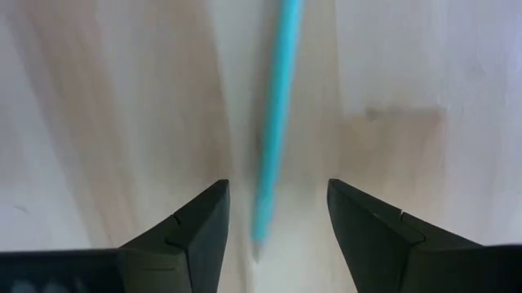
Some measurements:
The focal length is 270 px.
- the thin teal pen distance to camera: 10.1 cm
